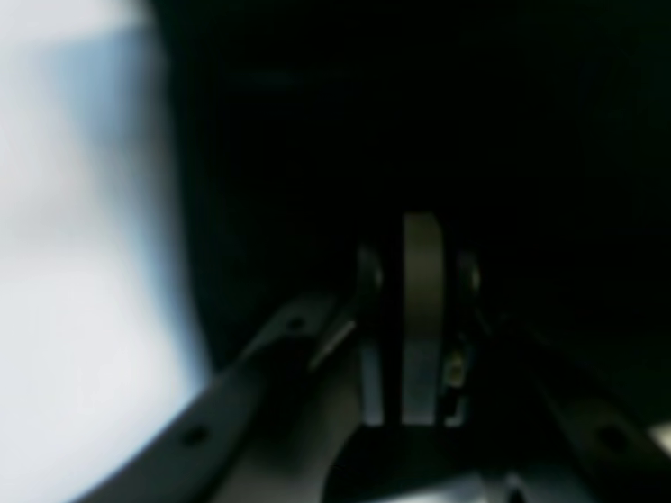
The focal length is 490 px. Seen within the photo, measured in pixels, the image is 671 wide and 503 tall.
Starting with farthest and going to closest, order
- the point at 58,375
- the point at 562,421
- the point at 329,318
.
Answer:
the point at 58,375, the point at 329,318, the point at 562,421

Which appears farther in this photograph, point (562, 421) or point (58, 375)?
point (58, 375)

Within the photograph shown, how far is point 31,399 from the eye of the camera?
0.123 metres

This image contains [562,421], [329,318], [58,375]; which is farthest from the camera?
[58,375]

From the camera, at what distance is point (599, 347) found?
13.2 centimetres

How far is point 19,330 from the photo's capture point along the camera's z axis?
12.7cm

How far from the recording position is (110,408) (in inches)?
4.84

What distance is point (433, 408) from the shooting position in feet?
0.322

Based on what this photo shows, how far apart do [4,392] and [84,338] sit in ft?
0.065

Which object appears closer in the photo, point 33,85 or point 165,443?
point 165,443

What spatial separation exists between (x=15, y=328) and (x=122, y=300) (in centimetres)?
2.4

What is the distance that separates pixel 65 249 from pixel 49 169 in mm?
22

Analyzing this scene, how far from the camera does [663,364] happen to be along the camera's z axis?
0.130 metres

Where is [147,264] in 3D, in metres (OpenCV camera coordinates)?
(-0.046, 0.004, 0.133)

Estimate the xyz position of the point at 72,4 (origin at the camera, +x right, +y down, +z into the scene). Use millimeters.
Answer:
(-72, -68, 151)

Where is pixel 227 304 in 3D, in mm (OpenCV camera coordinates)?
(-26, 14, 128)

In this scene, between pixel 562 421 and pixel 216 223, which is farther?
pixel 216 223

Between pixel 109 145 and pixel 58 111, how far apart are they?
0.016 metres

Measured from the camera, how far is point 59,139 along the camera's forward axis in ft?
0.461

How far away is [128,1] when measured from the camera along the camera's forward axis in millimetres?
152

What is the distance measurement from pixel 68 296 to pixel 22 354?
0.052 feet

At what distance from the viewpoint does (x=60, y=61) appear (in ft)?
0.481
